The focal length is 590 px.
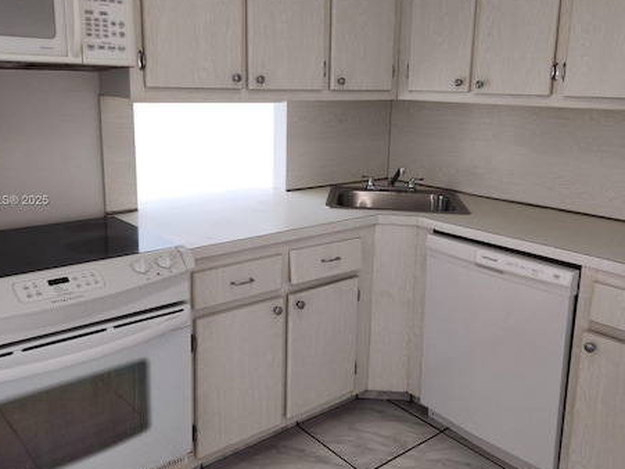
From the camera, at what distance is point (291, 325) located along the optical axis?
220cm

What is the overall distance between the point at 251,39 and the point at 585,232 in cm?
142

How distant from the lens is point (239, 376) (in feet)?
6.89

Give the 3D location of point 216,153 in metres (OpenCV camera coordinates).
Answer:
(-0.44, -0.37, 2.67)

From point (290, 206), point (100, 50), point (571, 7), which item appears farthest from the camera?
point (290, 206)

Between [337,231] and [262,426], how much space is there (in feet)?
2.55

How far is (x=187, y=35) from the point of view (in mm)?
1981

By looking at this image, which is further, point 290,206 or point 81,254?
point 290,206

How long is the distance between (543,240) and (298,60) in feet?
3.78

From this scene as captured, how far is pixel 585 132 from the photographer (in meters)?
2.40

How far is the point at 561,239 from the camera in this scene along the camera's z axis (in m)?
2.04

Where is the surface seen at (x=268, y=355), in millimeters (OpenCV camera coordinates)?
(-161, 438, 2164)

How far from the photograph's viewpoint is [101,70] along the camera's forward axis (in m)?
2.03

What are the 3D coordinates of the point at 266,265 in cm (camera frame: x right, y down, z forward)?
(-16, 11, 206)

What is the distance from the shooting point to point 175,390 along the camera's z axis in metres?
1.88

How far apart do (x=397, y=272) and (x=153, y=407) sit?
3.56 ft

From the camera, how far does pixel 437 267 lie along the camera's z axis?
228cm

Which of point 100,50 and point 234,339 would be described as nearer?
point 100,50

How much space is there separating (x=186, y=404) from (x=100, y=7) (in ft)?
4.10

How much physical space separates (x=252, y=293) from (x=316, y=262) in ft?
0.94

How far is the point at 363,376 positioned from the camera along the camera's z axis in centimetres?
255

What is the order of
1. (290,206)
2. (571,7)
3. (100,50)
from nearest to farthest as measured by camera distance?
(100,50)
(571,7)
(290,206)
